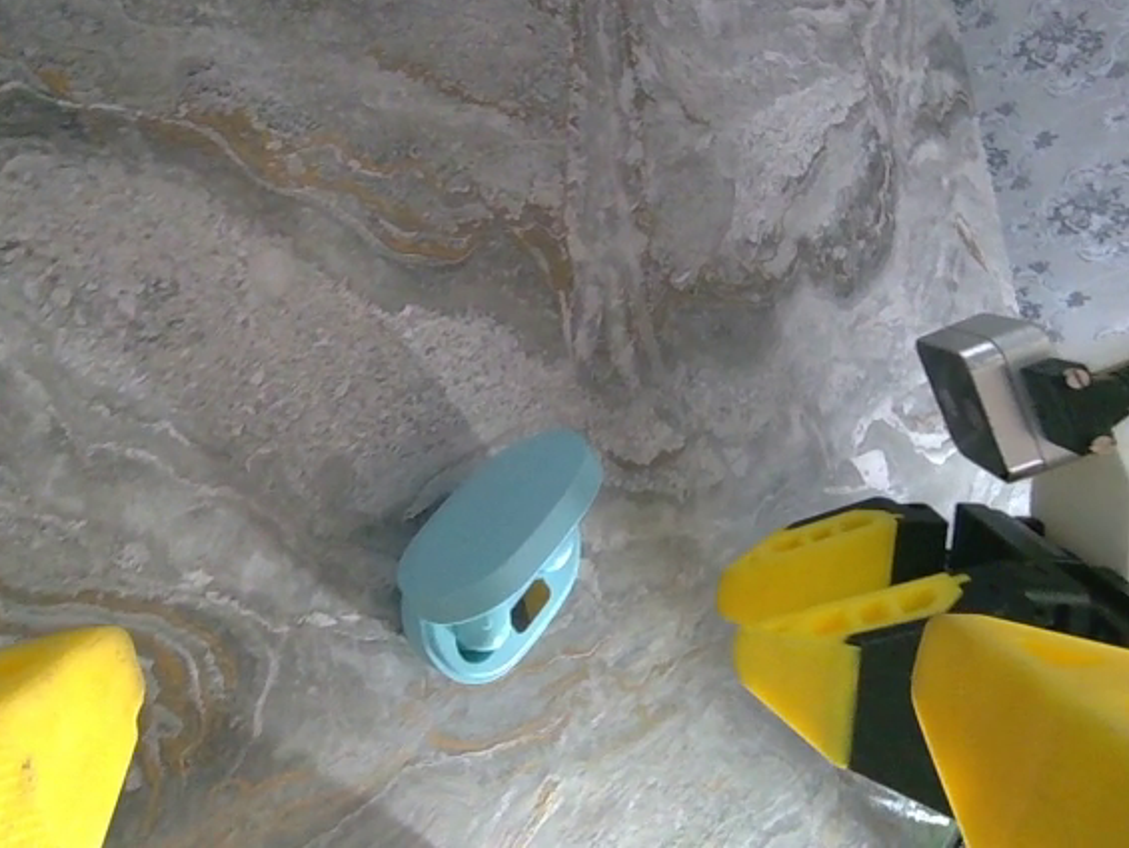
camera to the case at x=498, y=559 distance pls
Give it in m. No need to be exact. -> The case at x=498, y=559 has a depth from the camera of 0.17 meters.
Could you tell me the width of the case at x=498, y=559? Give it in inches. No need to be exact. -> The case at x=498, y=559 has a width of 3 inches.
